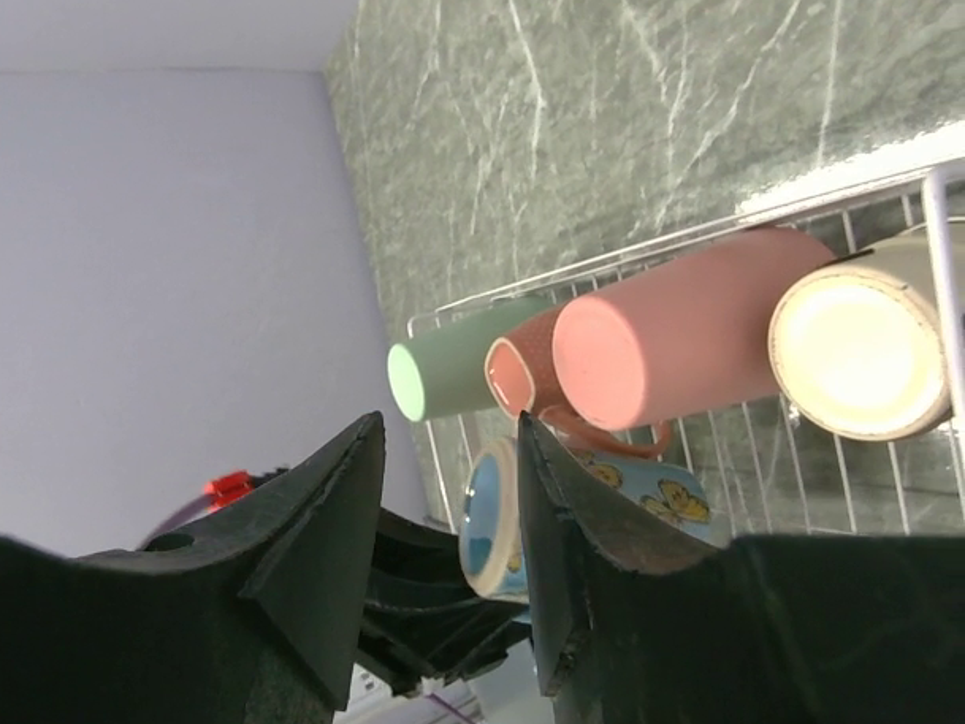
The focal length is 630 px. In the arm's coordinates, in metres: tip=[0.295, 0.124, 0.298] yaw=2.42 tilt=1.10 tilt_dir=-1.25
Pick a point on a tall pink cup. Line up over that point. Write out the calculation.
Tall pink cup: at (664, 346)
Where the gripper would land: (834, 316)
Gap right in the image ~ -0.044 m
Gap up in the image ~ -0.020 m
Image right, in the arm's axes = (cos(yaw), sin(yaw)) = (cos(2.42), sin(2.42)) = (-0.751, 0.661)
Image up, in the arm's axes = (-sin(yaw), cos(yaw)) = (-0.661, -0.751)
Move = gap right * image right + gap up * image up = -0.044 * (-0.751, 0.661) + (-0.020) * (-0.661, -0.751) = (0.046, -0.014) m
Target = tip + move = (0.295, 0.124) + (0.046, -0.014) = (0.341, 0.110) m
Distance to move = sqrt(0.046**2 + (-0.014)**2) = 0.048 m
Lined up to begin with (within 0.02 m)? 0.048 >= 0.02, so no
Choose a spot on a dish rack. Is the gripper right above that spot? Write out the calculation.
Dish rack: at (772, 472)
Where the gripper would land: (834, 316)
Gap right in the image ~ -0.086 m
Gap up in the image ~ -0.161 m
Image right, in the arm's axes = (cos(yaw), sin(yaw)) = (cos(2.42), sin(2.42)) = (-0.751, 0.661)
Image up, in the arm's axes = (-sin(yaw), cos(yaw)) = (-0.661, -0.751)
Move = gap right * image right + gap up * image up = -0.086 * (-0.751, 0.661) + (-0.161) * (-0.661, -0.751) = (0.171, 0.064) m
Target = tip + move = (0.295, 0.124) + (0.171, 0.064) = (0.466, 0.188) m
Distance to move = sqrt(0.171**2 + 0.064**2) = 0.183 m
Lined up (within 0.02 m)? 0.183 >= 0.02, so no
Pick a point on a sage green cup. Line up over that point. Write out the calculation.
Sage green cup: at (434, 369)
Where the gripper would land: (834, 316)
Gap right in the image ~ -0.246 m
Gap up in the image ~ -0.111 m
Image right, in the arm's axes = (cos(yaw), sin(yaw)) = (cos(2.42), sin(2.42)) = (-0.751, 0.661)
Image up, in the arm's axes = (-sin(yaw), cos(yaw)) = (-0.661, -0.751)
Move = gap right * image right + gap up * image up = -0.246 * (-0.751, 0.661) + (-0.111) * (-0.661, -0.751) = (0.258, -0.079) m
Target = tip + move = (0.295, 0.124) + (0.258, -0.079) = (0.553, 0.045) m
Distance to move = sqrt(0.258**2 + (-0.079)**2) = 0.270 m
Lined up to begin with (within 0.02 m)? 0.270 >= 0.02, so no
